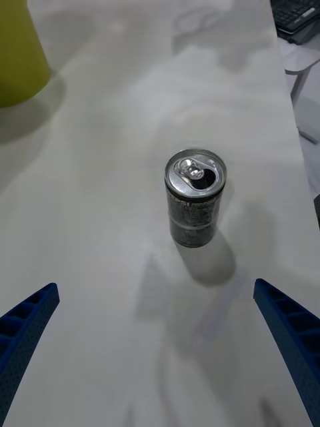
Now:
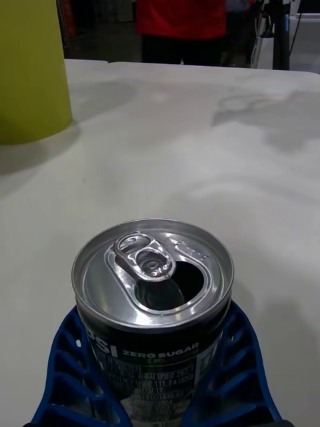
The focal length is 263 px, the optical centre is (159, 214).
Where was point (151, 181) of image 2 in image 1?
[141, 117]
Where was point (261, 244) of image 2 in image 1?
[224, 147]
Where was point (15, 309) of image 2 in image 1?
[92, 217]
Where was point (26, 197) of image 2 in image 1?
[54, 149]
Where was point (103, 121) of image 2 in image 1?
[78, 65]
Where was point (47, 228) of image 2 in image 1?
[84, 168]
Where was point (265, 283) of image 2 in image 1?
[229, 170]
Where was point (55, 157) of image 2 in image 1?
[56, 112]
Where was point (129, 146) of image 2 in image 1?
[112, 88]
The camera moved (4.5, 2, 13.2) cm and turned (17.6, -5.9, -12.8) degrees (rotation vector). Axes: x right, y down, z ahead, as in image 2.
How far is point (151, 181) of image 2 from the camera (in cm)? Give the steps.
Match in image 1: (141, 117)
Lens distortion: small
Without the rotation = (141, 117) rotated by (-17.6, 5.9, 12.8) degrees = (180, 203)
Parallax in x = 180 - 151 = 29 px
Pixels from centre = 180 - 159 = 21 px
Depth = (focal length * move right - pixels from centre * move ahead) / parallax = (263 * 4.5 - 21 * 13.2) / 29 = (1183.5 - 277.2) / 29 = 906.3 / 29 = 31.3 cm
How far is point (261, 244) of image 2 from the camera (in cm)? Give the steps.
Match in image 1: (224, 147)
Lens distortion: small
Without the rotation = (224, 147) rotated by (-17.6, 5.9, 12.8) degrees = (256, 247)
Parallax in x = 256 - 261 = -5 px, too small to triangulate
Depth ≈ 23.2 cm
